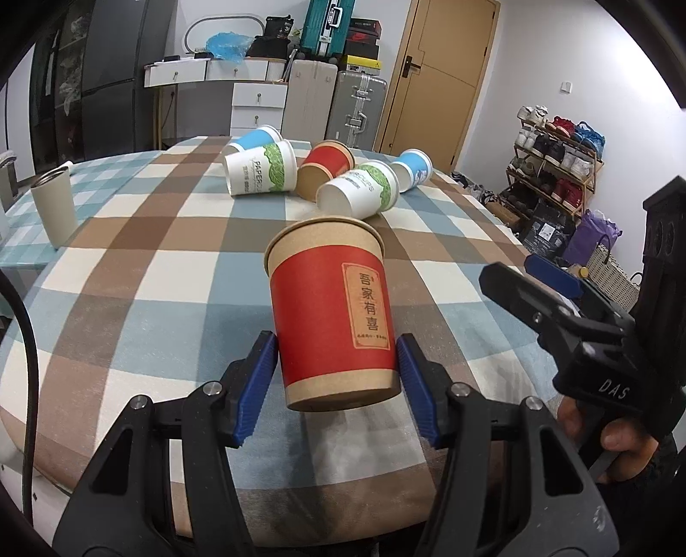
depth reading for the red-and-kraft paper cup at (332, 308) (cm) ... 12
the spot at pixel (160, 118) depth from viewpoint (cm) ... 163
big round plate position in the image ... Not in frame
